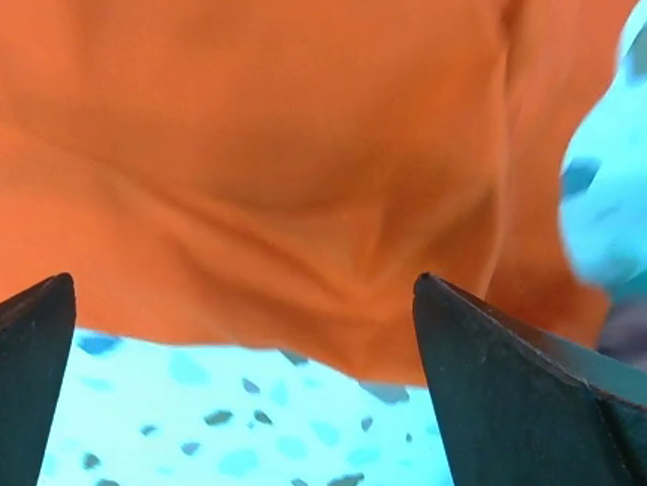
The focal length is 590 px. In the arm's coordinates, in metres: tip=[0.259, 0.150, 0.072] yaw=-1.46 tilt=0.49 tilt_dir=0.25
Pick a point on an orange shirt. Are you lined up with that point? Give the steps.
Orange shirt: pixel (244, 90)
Going straight down, the gripper lands at: (257, 203)
Offset right in the image ≈ -0.005 m
Offset up in the image ≈ 0.039 m
Image right, in the arm's axes = (cos(yaw), sin(yaw)) = (cos(-1.46), sin(-1.46)) = (0.111, -0.994)
Image up, in the arm's axes = (-sin(yaw), cos(yaw)) = (0.994, 0.111)
Move = offset right × image right + offset up × image up = -0.005 × (0.111, -0.994) + 0.039 × (0.994, 0.111) = (0.038, 0.009) m
Target = tip + move = (0.259, 0.150) + (0.038, 0.009) = (0.297, 0.159) m
Length of the move = √(0.038² + 0.009²) = 0.039 m
Lined up (within 0.02 m)? 0.039 ≥ 0.02, so no
